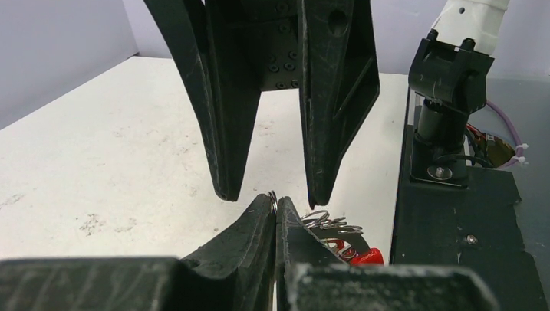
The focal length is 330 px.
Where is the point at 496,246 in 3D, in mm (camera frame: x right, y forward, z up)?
(230, 331, -94)

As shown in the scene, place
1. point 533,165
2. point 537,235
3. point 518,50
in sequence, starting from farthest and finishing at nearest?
point 518,50 → point 533,165 → point 537,235

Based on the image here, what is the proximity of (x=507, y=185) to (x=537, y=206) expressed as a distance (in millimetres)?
39

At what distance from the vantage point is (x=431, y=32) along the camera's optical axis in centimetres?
38.7

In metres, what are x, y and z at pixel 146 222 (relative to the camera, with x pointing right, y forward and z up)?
(-0.156, 0.405, -0.082)

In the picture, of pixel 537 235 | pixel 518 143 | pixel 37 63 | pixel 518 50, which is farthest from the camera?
pixel 37 63

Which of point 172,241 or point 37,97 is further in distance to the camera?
point 37,97

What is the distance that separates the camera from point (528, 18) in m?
0.59

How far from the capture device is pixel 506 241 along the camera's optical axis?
33.5 cm

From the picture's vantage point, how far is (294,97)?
632 millimetres

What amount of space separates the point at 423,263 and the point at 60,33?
835 millimetres

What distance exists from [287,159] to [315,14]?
0.35 metres

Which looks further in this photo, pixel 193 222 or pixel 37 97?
pixel 37 97

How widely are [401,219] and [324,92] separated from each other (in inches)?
11.18

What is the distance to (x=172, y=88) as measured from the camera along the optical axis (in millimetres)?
711

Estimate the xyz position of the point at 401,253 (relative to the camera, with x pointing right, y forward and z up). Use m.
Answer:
(0.131, 0.336, -0.102)

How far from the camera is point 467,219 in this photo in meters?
0.36

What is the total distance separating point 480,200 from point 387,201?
109 mm

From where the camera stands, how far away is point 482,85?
38.2 centimetres

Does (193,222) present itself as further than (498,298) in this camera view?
Yes

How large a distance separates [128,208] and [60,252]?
8.5 cm

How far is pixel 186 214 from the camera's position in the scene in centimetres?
41.0

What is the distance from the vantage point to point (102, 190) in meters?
0.46
